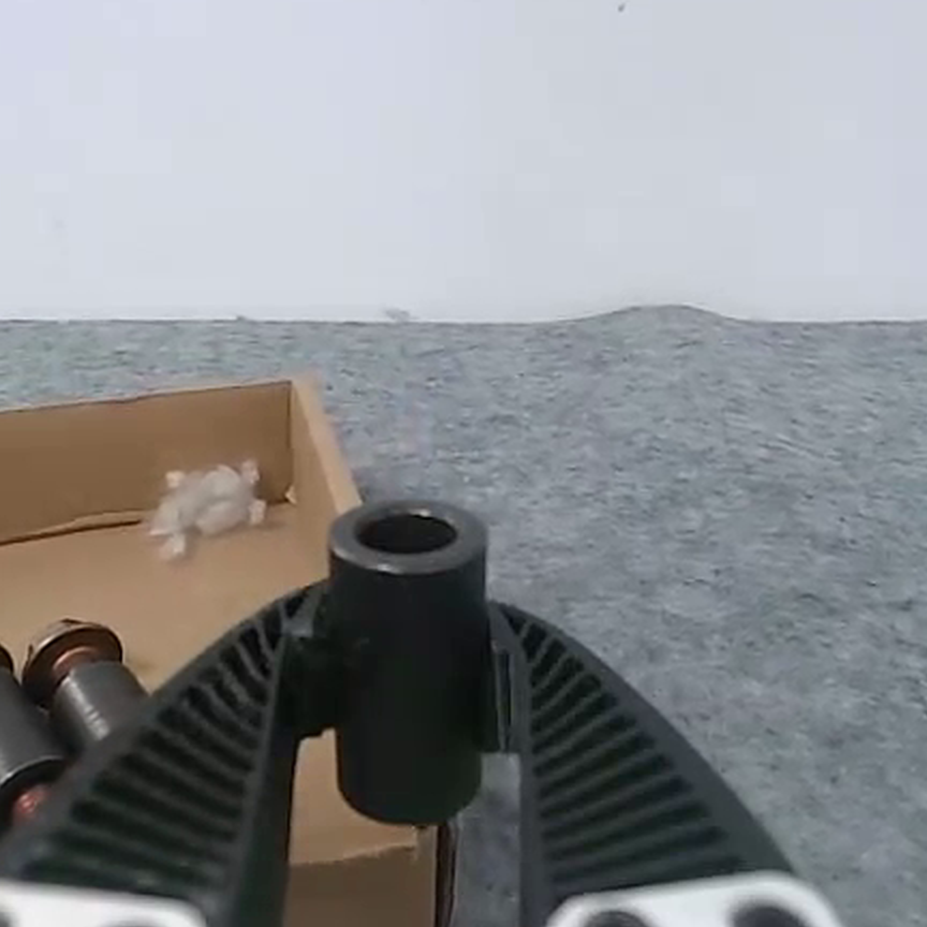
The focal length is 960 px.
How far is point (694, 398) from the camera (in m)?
0.353
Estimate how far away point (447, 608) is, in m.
0.112
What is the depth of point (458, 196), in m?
0.413
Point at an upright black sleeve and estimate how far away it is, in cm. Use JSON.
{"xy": [408, 586], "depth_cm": 10.9}
